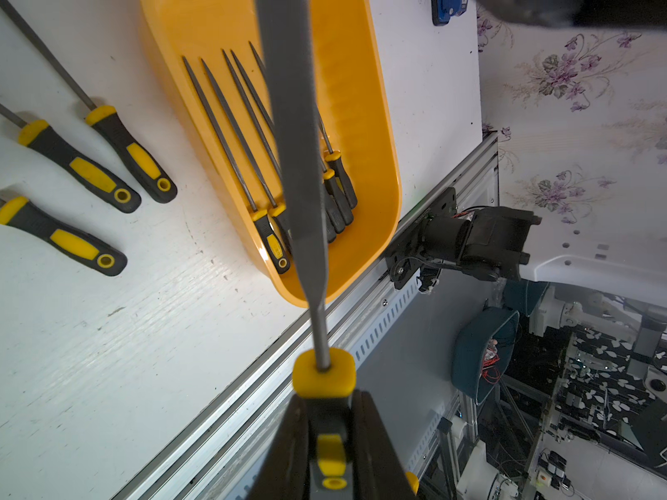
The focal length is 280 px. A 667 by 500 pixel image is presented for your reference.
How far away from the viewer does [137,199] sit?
0.183 m

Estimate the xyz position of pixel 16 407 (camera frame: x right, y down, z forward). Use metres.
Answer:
(-0.193, 0.090, 0.172)

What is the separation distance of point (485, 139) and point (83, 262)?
0.659 meters

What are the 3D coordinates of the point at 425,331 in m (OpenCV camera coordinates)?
(0.171, 0.142, 0.524)

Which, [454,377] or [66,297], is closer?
[66,297]

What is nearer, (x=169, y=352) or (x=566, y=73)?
(x=169, y=352)

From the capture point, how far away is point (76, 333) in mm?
185

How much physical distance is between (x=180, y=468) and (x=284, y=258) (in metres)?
0.197

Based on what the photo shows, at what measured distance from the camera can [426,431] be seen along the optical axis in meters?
0.613

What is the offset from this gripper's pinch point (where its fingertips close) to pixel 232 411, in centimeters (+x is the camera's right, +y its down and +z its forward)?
(-10.0, 9.9, 18.1)

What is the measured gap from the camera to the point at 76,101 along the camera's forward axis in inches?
6.50

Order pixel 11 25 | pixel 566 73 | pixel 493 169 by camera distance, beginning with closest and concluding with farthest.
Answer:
pixel 11 25
pixel 566 73
pixel 493 169

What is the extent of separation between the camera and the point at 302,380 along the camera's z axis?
0.238ft

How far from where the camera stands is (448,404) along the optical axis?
67.9cm

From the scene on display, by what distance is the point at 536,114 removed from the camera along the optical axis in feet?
1.763

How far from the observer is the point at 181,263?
0.220m

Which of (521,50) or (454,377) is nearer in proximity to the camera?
(521,50)

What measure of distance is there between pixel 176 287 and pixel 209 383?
3.66 inches

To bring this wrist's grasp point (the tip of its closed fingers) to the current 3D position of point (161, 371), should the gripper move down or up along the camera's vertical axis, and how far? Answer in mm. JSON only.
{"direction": "down", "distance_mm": 42}

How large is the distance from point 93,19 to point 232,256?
165 millimetres

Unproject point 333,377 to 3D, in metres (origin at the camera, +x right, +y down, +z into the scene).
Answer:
(0.000, 0.031, 0.073)

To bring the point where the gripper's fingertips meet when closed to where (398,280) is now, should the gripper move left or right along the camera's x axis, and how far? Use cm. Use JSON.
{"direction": "right", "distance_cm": 9.6}

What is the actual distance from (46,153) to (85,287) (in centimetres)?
7.9

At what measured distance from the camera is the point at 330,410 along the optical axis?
0.233 ft

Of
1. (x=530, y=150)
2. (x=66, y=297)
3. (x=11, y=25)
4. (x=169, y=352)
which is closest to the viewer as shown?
(x=11, y=25)

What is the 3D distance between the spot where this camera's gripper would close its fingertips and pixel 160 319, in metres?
0.181

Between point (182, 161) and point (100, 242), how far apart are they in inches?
2.87
